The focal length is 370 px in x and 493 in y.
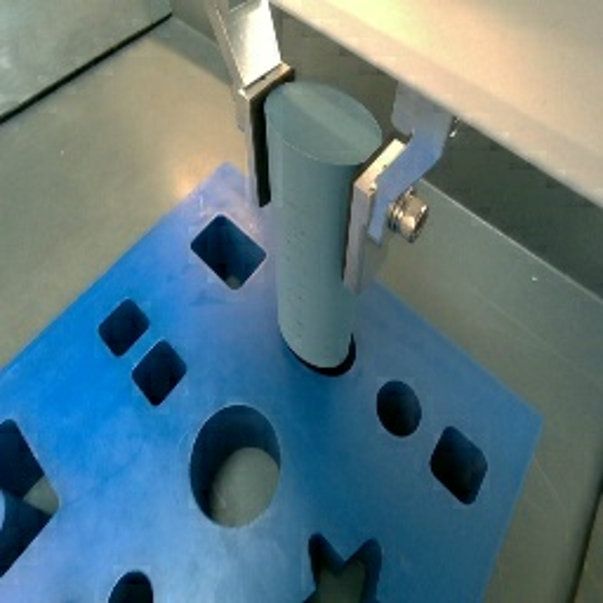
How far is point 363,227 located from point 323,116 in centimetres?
3.2

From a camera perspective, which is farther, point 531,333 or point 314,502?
point 531,333

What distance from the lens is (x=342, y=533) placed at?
0.16m

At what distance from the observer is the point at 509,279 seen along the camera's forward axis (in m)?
0.28

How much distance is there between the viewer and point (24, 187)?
0.33 m

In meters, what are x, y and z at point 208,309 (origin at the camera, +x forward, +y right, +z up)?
(0.212, -0.050, -0.004)

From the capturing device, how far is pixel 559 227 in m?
0.27

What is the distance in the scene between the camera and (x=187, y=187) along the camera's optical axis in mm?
330

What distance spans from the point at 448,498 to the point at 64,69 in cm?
47.7

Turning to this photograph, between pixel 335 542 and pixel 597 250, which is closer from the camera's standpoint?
pixel 335 542

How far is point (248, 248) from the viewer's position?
9.61 inches

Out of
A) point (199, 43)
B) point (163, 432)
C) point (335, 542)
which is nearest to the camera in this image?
point (335, 542)

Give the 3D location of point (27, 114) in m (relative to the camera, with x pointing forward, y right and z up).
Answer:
(0.379, -0.279, 0.146)

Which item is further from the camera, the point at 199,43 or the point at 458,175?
the point at 199,43

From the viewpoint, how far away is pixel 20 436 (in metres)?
0.20

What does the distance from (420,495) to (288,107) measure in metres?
0.14

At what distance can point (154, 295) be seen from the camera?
0.22 metres

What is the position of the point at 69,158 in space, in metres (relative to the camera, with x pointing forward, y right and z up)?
(0.347, -0.215, 0.102)

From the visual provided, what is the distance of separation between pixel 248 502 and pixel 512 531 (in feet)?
0.49

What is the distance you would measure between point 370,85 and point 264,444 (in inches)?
9.65

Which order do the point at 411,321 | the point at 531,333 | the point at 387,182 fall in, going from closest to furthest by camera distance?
the point at 387,182 < the point at 411,321 < the point at 531,333

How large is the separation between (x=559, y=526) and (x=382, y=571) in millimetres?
126

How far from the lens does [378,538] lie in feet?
0.53
